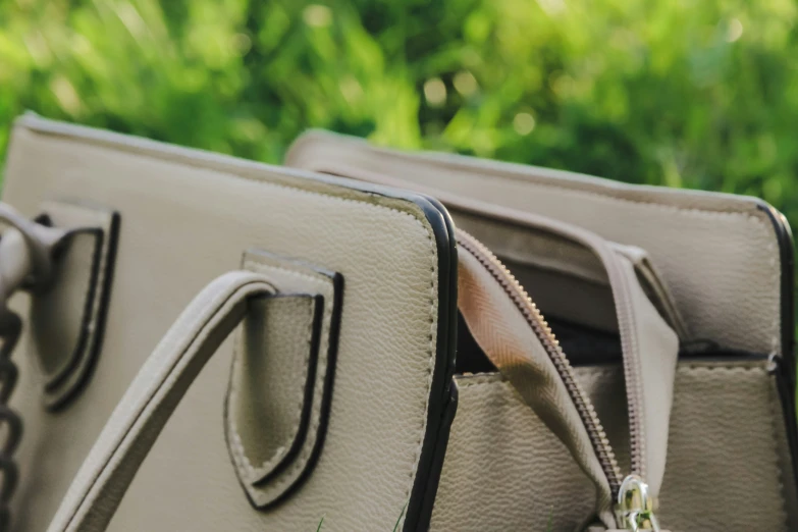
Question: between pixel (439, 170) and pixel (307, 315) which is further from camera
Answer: Pixel (439, 170), I'd say.

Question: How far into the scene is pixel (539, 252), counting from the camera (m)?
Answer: Around 0.482 m.

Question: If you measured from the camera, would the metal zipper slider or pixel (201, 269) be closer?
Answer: The metal zipper slider is closest.

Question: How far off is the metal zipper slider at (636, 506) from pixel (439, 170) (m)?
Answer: The distance is about 0.184 m.

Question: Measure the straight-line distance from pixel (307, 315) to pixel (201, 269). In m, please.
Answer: About 0.068 m.

